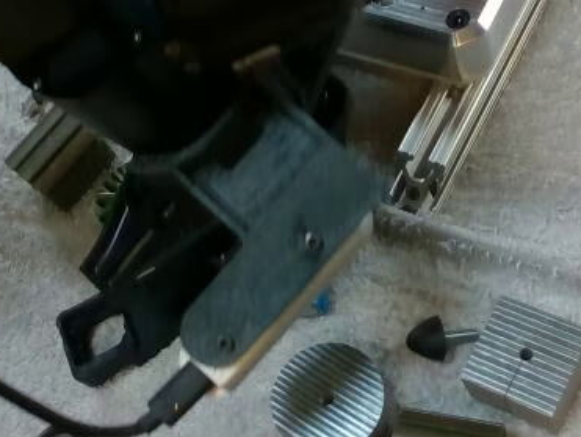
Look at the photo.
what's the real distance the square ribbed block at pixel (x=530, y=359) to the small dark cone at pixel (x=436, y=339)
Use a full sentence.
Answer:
The direct distance between the square ribbed block at pixel (x=530, y=359) and the small dark cone at pixel (x=436, y=339) works out to 1.8 inches.
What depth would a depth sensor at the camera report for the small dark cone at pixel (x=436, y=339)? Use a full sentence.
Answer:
The distance from the camera to the small dark cone at pixel (x=436, y=339) comes out to 15.8 inches.
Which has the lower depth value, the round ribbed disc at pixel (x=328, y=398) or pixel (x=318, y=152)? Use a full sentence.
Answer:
Between pixel (x=318, y=152) and the round ribbed disc at pixel (x=328, y=398), the nearer to the camera turns out to be pixel (x=318, y=152).
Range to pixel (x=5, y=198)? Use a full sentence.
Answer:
Pixel (x=5, y=198) lies at roughly 20.2 inches from the camera.
